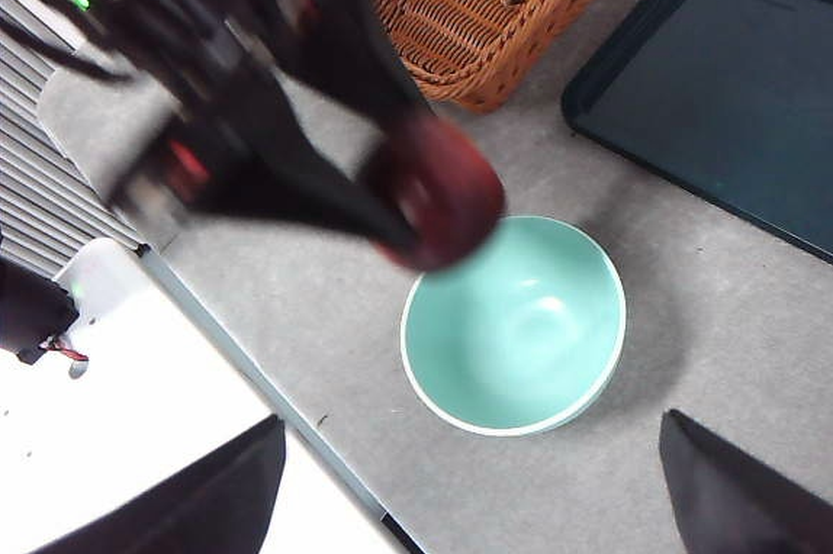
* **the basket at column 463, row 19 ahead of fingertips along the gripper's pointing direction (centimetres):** 44.3
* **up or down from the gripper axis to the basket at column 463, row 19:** up
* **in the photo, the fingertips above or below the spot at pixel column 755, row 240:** below
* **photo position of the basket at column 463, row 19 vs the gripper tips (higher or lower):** higher
